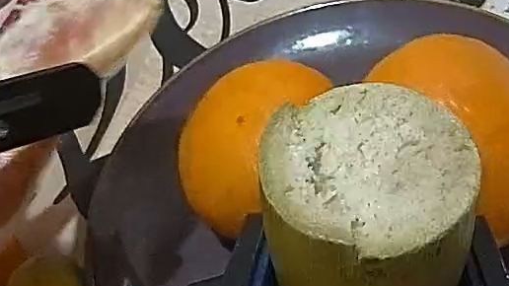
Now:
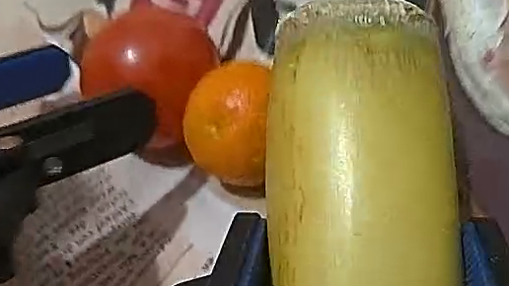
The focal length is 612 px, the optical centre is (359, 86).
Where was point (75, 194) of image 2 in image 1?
out of view
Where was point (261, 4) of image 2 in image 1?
hidden
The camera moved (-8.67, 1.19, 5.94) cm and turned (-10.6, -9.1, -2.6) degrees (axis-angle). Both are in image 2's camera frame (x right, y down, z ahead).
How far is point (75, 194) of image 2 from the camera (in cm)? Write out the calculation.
Match in image 1: out of view, so can't triangulate
Depth ~ 19.1 cm
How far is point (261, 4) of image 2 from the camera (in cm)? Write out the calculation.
Match in image 1: hidden, so can't triangulate
Depth ~ 22.4 cm
